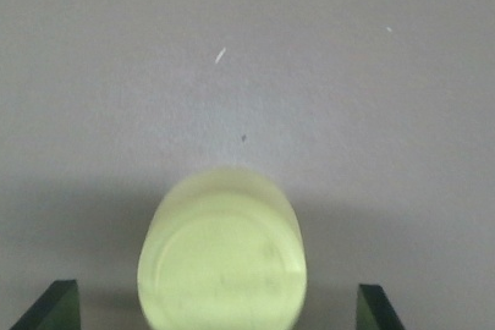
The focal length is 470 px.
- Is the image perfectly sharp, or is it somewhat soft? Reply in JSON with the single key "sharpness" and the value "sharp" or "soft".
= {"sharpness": "soft"}
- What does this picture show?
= A pale yellow-green rounded object, possibly an upside-down cup, sits on a plain grey surface with dark gripper tips at the bottom left and right.
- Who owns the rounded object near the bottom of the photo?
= The photo can't show who owns it.
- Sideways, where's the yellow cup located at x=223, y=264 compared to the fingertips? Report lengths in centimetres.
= right: 0.1
